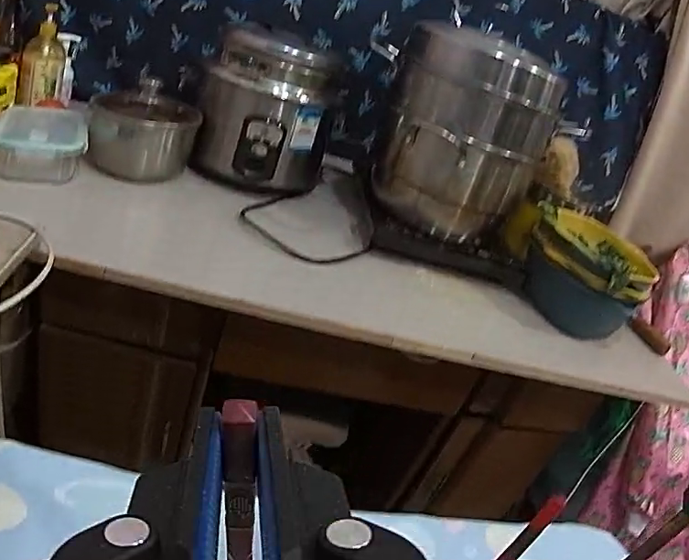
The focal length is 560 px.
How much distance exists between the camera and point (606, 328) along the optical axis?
0.869 metres

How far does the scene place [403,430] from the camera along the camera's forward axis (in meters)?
1.111

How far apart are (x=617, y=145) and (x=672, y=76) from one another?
210 mm

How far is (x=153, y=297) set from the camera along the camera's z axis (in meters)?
0.773

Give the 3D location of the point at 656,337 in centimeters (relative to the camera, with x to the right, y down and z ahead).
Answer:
(60.4, 10.7, 95.7)

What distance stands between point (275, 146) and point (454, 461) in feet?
2.182

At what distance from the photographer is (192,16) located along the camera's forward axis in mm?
1031

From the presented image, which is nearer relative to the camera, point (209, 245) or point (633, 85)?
point (209, 245)

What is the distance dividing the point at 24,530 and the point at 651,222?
128.7cm

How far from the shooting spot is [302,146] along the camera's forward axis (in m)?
0.915

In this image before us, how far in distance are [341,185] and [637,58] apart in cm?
75.5

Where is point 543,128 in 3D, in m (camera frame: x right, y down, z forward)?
(0.327, -0.237, 0.843)

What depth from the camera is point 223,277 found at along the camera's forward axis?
0.685m

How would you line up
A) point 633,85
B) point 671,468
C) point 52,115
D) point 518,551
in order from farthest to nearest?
point 633,85, point 671,468, point 52,115, point 518,551

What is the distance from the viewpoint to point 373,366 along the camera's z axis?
0.846m

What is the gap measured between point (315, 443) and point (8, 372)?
702 mm

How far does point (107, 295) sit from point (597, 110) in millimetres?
1044

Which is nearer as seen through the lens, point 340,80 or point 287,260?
point 287,260

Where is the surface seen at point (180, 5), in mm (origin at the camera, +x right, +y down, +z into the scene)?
(-315, -563, 1017)

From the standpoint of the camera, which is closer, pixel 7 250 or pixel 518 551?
pixel 518 551

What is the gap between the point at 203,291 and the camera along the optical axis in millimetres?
645

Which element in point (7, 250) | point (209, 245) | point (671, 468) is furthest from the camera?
point (671, 468)

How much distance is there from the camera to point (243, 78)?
0.842m
